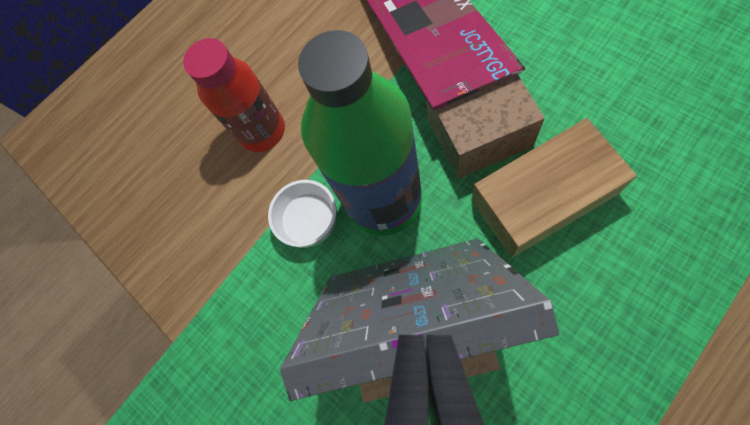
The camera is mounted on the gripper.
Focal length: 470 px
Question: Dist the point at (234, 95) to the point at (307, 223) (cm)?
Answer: 10.6

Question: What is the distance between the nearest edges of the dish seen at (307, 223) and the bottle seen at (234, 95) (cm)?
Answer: 4.7

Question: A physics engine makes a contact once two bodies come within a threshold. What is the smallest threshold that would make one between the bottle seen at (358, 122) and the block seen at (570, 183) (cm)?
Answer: 3.6

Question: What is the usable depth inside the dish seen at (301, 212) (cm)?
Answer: 1.6

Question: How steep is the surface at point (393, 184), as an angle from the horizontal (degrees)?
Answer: 90

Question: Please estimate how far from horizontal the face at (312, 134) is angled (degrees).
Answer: 64

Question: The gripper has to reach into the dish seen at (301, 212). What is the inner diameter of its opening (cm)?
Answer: 4.7

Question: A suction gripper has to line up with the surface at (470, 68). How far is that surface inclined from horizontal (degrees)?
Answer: 14

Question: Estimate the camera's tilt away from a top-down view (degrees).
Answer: 20

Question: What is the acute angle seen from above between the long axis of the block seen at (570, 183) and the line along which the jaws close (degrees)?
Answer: 30

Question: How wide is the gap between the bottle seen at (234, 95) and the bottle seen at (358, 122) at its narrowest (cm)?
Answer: 7.3

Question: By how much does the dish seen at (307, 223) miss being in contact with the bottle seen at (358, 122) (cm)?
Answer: 0.5

